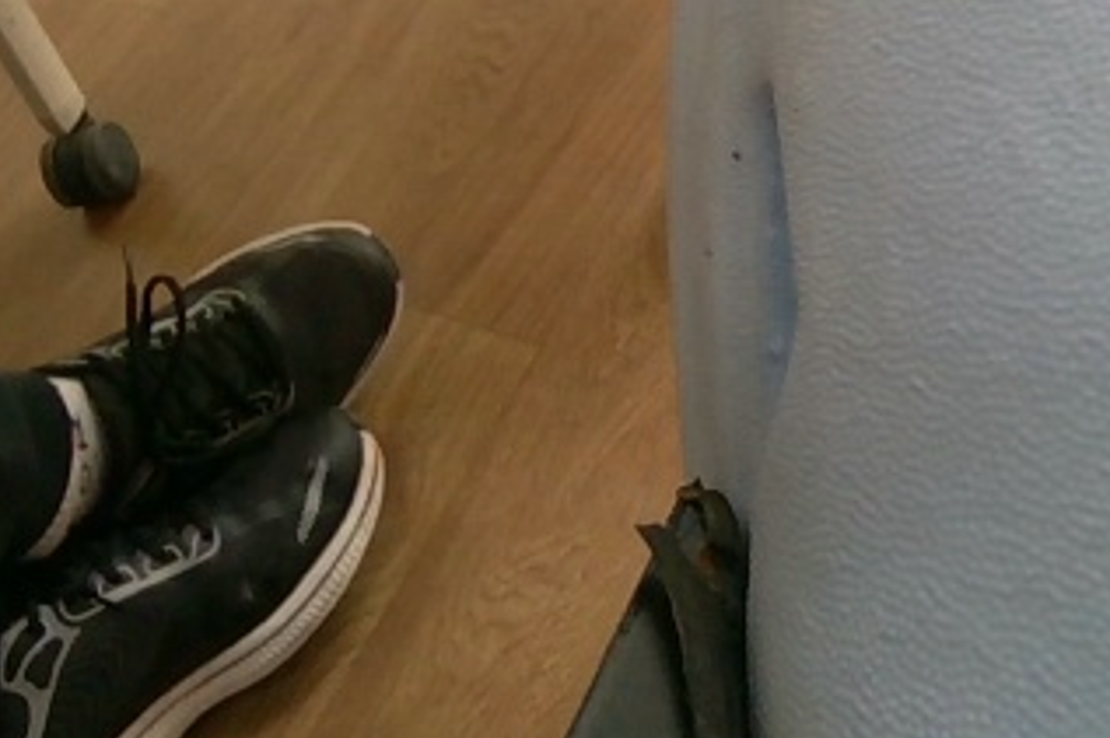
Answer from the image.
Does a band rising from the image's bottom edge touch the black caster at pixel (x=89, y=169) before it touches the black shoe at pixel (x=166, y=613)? no
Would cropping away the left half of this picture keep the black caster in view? no
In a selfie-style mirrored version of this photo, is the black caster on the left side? no
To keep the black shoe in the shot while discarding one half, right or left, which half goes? right
